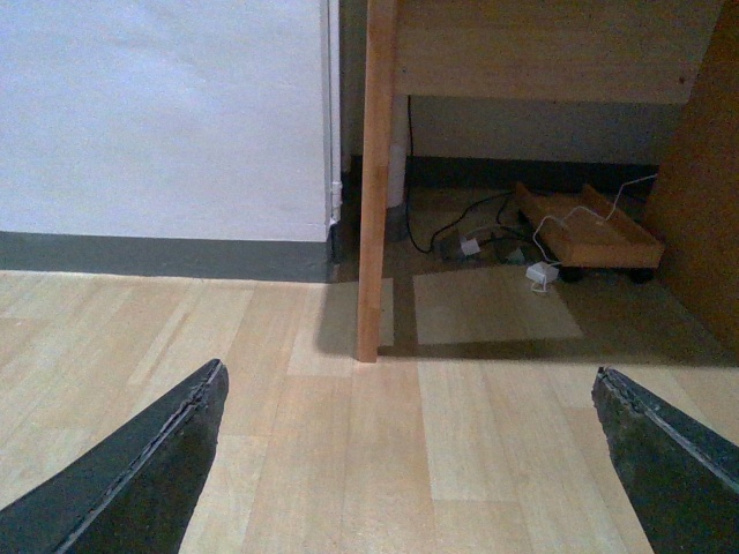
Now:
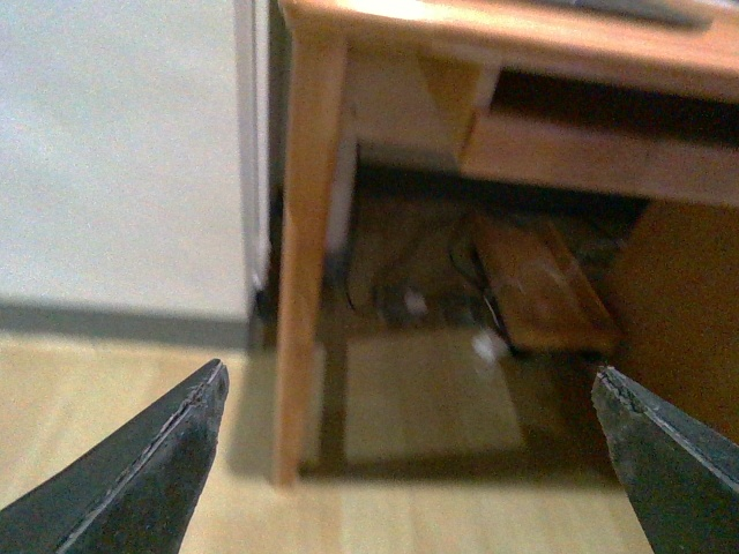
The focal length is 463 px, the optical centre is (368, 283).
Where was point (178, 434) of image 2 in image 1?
on the gripper
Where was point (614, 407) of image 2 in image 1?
on the gripper
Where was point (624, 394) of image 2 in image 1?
on the gripper
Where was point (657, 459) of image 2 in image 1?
on the gripper
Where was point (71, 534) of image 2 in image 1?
on the gripper
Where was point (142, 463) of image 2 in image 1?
on the gripper
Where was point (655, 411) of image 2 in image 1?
on the gripper
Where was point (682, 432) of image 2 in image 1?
on the gripper
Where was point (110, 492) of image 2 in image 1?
on the gripper
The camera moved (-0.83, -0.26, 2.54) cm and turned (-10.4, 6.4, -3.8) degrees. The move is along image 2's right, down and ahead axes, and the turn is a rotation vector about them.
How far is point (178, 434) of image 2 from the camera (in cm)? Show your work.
In image 1: it moves with the camera, so can't triangulate
Depth by eye ≈ 7.9 cm
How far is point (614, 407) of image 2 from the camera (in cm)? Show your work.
In image 1: it moves with the camera, so can't triangulate
Depth by eye ≈ 9.3 cm
